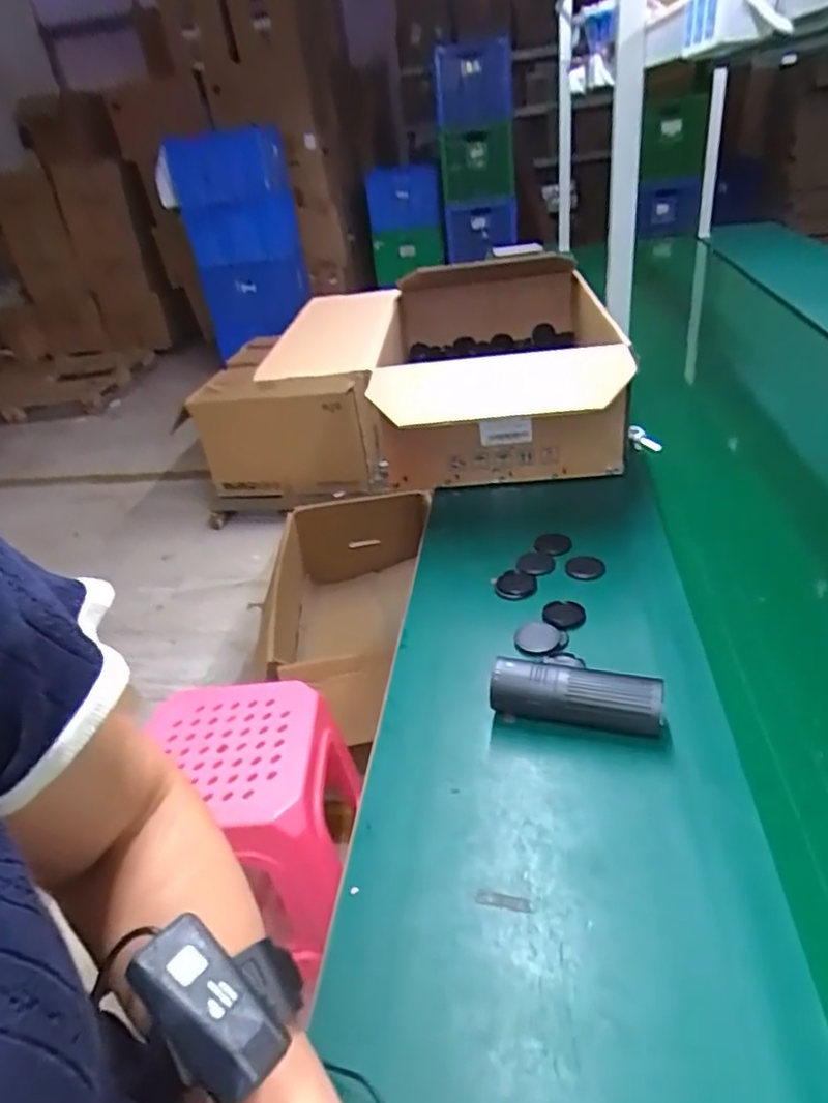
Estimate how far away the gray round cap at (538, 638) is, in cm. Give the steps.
Endpoints: (513, 638), (563, 638)
True span ≈ 5.9 cm
Span in the image = 563 - 513 = 50 px
Focal length ≈ 660 px
Distance = focal length · true span / span in the image = 660 · 5.9 / 50 = 77.9 cm
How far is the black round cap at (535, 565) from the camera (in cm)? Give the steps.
Endpoints: (515, 564), (555, 564)
True span ≈ 5.4 cm
Span in the image = 555 - 515 = 40 px
Distance = focal length · true span / span in the image = 660 · 5.4 / 40 = 89.1 cm
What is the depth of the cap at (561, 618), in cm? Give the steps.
Endpoints: (542, 616), (585, 616)
True span ≈ 5.3 cm
Span in the image = 585 - 542 = 43 px
Distance = focal length · true span / span in the image = 660 · 5.3 / 43 = 81.3 cm
